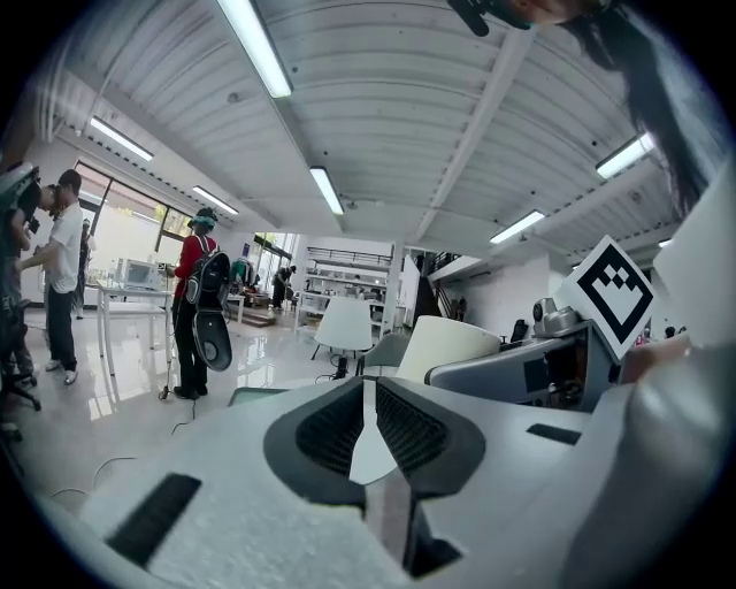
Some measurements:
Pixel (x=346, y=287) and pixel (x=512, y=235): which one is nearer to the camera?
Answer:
Pixel (x=512, y=235)
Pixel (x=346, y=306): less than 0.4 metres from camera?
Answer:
No
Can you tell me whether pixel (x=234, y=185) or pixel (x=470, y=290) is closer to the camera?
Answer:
Pixel (x=234, y=185)
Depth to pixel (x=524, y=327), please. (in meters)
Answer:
~3.55 metres
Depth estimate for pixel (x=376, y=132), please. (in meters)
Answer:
~1.56 metres
